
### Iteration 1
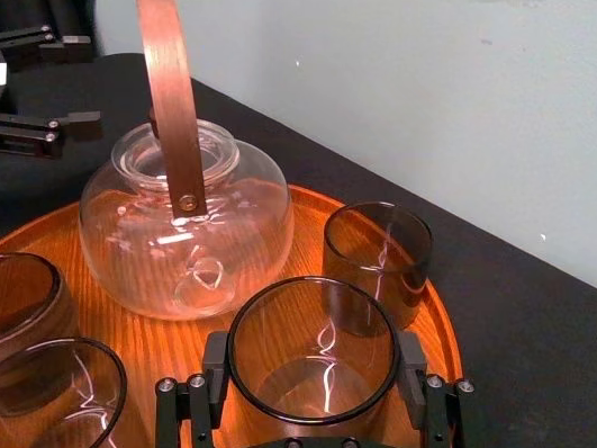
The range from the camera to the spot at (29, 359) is 0.21 m.
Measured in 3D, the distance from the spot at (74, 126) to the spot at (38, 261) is 0.09 m.
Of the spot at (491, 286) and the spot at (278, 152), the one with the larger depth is the spot at (278, 152).

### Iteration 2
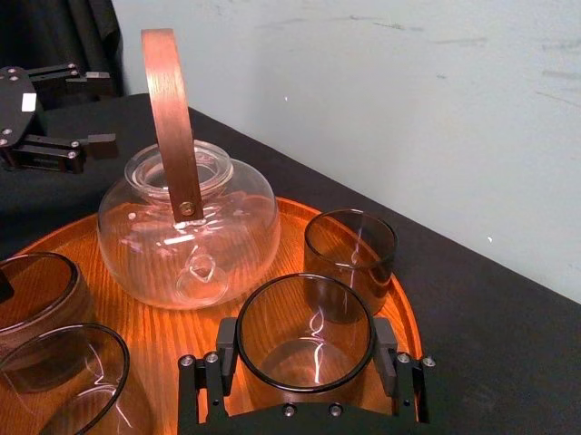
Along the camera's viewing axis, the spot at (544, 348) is 0.25 m out.
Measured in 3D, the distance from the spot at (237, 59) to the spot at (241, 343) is 0.48 m.
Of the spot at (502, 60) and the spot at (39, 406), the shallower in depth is the spot at (39, 406).
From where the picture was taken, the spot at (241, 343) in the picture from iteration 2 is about 0.17 m away.
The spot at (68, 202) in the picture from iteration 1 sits 0.41 m from the camera.
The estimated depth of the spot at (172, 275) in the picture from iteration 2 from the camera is 0.25 m.
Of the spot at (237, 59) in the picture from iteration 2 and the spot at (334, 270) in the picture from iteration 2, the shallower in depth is the spot at (334, 270) in the picture from iteration 2.
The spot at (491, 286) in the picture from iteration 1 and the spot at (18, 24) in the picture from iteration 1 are 0.96 m apart.
